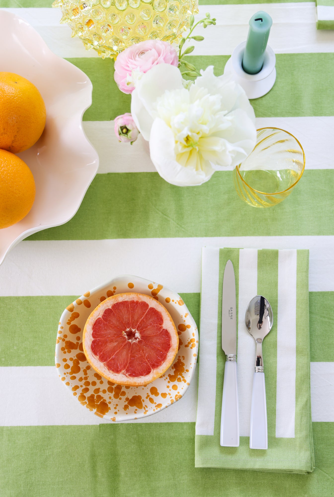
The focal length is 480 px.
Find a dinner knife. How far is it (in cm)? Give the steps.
Position in the image: (230, 361)
Edges: (229, 260), (229, 445)
Span in the image = 445 - 260 = 185 px
Physical span ~ 20.2 cm
Depth = focal length * physical span / span in the image = 480 * 20.2 / 185 = 52.4 cm
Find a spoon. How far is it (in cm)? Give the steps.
Position in the image: (258, 393)
Edges: (258, 447), (259, 295)
Span in the image = sqrt((259 - 258)**2 + (447 - 295)**2) = 152 px
Physical span ~ 16.7 cm
Depth = focal length * physical span / span in the image = 480 * 16.7 / 152 = 52.7 cm
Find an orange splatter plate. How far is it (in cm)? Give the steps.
Position in the image: (107, 390)
Edges: (56, 367), (198, 342)
Span in the image = sqrt((198 - 56)**2 + (367 - 342)**2) = 144 px
Physical span ~ 15.1 cm
Depth = focal length * physical span / span in the image = 480 * 15.1 / 144 = 50.3 cm
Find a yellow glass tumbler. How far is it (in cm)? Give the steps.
Position in the image: (270, 168)
Edges: (249, 204), (290, 133)
Span in the image = sqrt((290 - 249)**2 + (204 - 133)**2) = 82 px
Physical span ~ 9.0 cm
Depth = focal length * physical span / span in the image = 480 * 9.0 / 82 = 52.7 cm
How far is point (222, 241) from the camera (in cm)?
55.6
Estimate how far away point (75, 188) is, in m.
0.524
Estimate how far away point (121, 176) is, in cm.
56.0
